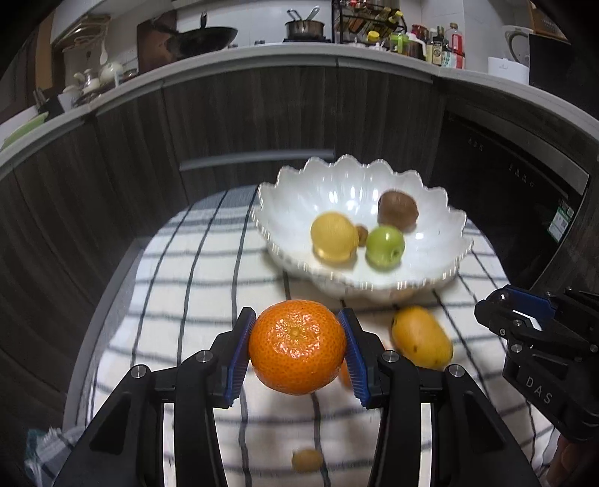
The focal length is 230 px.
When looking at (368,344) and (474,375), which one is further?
(474,375)

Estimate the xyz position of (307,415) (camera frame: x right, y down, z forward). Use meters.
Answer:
(0.009, 0.133, 0.158)

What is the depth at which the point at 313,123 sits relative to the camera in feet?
2.198

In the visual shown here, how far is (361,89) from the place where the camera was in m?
0.580

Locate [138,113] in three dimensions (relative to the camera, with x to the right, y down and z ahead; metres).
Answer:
(-0.567, -0.506, 0.561)

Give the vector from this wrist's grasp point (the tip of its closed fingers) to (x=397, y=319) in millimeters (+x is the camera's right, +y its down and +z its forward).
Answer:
(95, 26, 66)

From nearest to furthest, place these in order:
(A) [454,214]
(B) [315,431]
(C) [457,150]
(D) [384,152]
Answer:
(B) [315,431]
(A) [454,214]
(C) [457,150]
(D) [384,152]

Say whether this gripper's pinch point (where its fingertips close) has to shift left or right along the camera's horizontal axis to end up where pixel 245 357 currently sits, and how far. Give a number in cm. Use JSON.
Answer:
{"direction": "left", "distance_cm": 2.1}

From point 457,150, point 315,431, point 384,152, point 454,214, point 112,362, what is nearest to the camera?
point 315,431

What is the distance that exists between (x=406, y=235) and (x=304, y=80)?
0.589m

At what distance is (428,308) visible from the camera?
230 mm

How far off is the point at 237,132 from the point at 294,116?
0.195 m

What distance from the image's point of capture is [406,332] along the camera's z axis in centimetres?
18.3

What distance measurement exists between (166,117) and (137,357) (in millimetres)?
773

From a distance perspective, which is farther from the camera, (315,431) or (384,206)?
(384,206)

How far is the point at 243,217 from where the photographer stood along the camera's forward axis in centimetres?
36.5

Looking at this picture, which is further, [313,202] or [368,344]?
[313,202]

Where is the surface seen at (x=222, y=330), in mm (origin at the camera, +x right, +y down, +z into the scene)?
(-76, 77, 219)

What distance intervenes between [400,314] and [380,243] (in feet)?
0.284

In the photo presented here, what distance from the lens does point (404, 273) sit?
10.24 inches

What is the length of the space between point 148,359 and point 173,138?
762 mm

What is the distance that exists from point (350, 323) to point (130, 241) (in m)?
1.180

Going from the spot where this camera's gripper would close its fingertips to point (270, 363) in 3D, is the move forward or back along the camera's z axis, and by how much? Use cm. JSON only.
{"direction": "back", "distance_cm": 4.7}

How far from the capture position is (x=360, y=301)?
0.804ft

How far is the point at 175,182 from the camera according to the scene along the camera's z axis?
781mm

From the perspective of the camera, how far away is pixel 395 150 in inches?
28.75

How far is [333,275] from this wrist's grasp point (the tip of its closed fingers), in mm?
61
